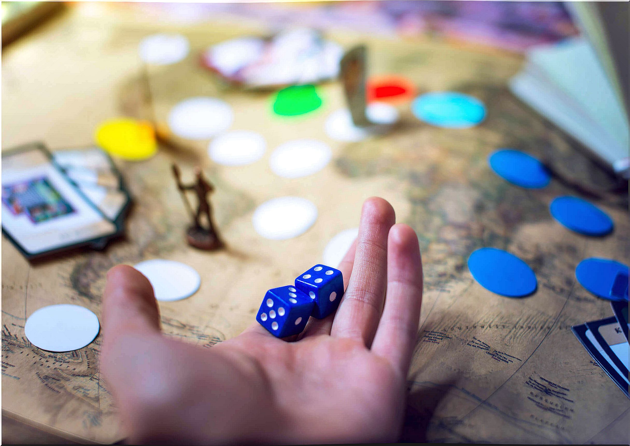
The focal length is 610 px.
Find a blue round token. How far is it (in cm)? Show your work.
Position in the image: (448, 109)
Edges: (411, 106), (485, 112)
Size in the image = √((485 - 411)² + (112 - 106)²) = 74 px
Physical size ≈ 4.2 cm
Distance = focal length × physical size / size in the image = 610 × 4.2 / 74 = 34.6 cm
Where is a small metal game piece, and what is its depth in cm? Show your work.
Position in the image: (203, 209)
Edges: (176, 164), (208, 250)
Size in the image = √((208 - 176)² + (250 - 164)²) = 92 px
Physical size ≈ 3.9 cm
Distance = focal length × physical size / size in the image = 610 × 3.9 / 92 = 25.9 cm
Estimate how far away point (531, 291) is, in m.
0.246
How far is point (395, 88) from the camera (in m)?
0.364
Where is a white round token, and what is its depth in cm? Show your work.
Position in the image: (62, 328)
Edges: (24, 329), (99, 325)
Size in the image = √((99 - 24)² + (329 - 325)²) = 75 px
Physical size ≈ 2.8 cm
Distance = focal length × physical size / size in the image = 610 × 2.8 / 75 = 22.8 cm
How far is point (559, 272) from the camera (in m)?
0.257
